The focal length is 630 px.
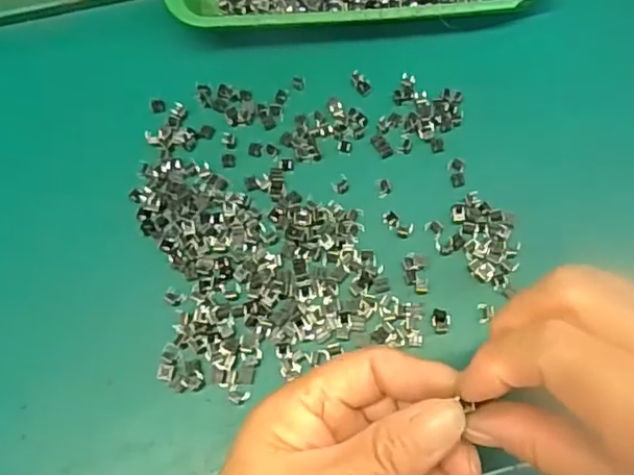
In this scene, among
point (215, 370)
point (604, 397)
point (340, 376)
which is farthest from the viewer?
point (215, 370)

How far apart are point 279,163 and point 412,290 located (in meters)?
0.095

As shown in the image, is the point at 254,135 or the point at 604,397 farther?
the point at 254,135

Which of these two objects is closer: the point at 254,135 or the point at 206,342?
the point at 206,342

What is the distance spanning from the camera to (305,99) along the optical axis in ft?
1.103

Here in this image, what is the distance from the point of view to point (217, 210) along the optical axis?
318 millimetres

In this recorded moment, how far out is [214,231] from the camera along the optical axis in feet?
1.032

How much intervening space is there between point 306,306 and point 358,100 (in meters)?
0.114

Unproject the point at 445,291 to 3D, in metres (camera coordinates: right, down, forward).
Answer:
(0.062, 0.025, 0.293)

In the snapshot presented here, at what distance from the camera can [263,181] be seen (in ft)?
1.054

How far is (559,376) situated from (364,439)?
2.75 inches

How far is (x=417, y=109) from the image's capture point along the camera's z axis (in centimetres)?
32.5

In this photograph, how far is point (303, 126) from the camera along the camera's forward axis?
33.0 cm

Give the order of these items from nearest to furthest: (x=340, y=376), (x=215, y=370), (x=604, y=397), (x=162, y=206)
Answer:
(x=604, y=397), (x=340, y=376), (x=215, y=370), (x=162, y=206)

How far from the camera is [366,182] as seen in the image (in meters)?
0.319

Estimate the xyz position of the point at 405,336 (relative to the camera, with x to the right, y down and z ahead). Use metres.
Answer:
(0.041, 0.045, 0.286)

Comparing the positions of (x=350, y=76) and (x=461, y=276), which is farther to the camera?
(x=350, y=76)

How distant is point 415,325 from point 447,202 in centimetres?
6.5

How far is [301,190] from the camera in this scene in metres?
0.318

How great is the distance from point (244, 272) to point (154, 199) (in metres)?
0.061

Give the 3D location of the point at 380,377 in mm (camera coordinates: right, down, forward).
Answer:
(23, 50, 226)

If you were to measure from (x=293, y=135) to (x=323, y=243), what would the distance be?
6.3 centimetres

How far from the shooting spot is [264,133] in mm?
334
